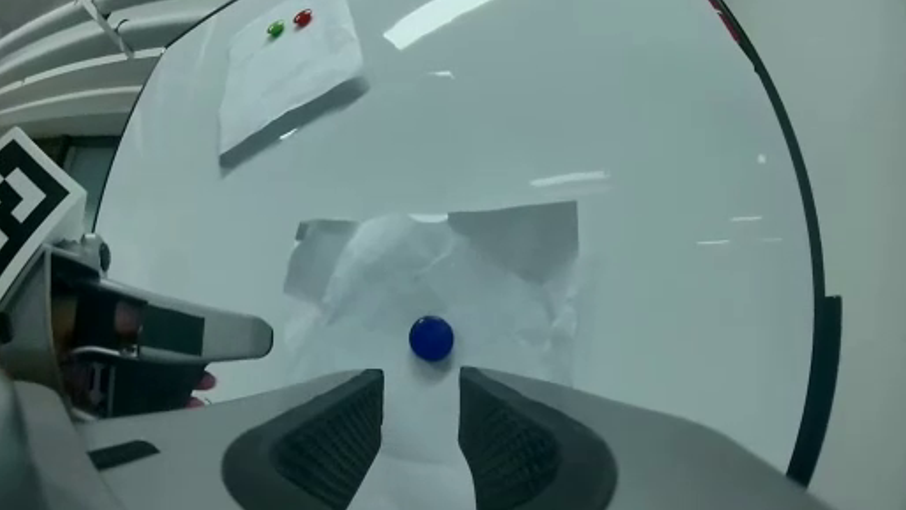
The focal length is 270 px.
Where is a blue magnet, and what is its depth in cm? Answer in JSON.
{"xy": [432, 337], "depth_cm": 16.8}
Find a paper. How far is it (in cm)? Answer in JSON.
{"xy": [496, 274], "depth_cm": 17.3}
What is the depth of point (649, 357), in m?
0.14
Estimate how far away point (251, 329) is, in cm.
14.0
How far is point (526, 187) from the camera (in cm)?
18.1
